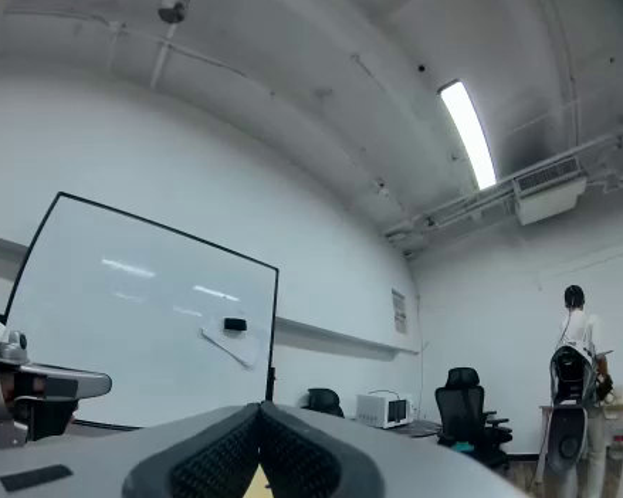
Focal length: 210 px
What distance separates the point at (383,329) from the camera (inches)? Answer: ~87.4 in
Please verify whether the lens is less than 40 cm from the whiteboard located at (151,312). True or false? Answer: False
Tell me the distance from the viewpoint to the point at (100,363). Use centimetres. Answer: ~44.9 cm
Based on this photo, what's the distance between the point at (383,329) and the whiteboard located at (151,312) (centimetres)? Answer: ~220.1 cm
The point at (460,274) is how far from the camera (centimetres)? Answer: ~296.1 cm
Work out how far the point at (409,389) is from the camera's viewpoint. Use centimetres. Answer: ~244.0 cm
